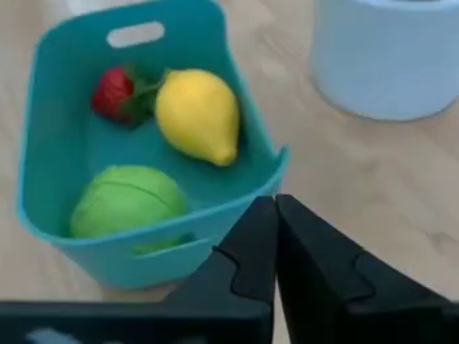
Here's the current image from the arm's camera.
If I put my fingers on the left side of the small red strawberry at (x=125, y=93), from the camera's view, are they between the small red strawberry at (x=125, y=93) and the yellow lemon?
no
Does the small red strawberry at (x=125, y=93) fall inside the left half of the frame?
yes
